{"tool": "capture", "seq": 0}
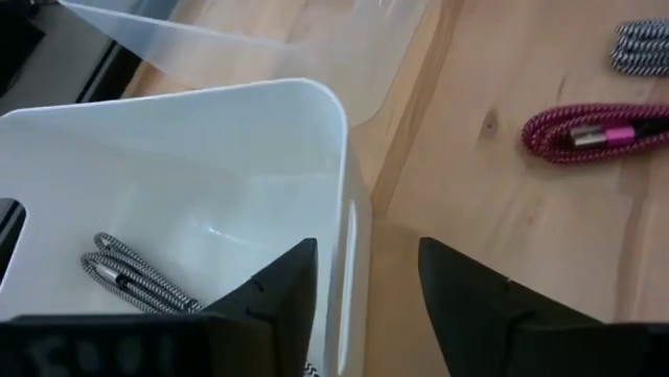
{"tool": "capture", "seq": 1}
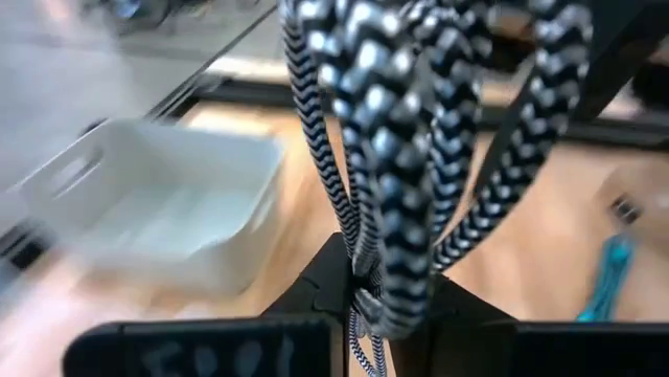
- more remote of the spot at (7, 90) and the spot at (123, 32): The spot at (123, 32)
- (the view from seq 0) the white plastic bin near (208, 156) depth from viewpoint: 19 centimetres
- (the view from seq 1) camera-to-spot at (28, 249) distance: 30 centimetres
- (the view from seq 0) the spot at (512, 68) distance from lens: 19 centimetres
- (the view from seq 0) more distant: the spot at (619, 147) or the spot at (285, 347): The spot at (619, 147)
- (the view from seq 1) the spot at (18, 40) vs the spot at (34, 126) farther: The spot at (18, 40)
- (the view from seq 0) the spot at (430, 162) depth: 19 centimetres
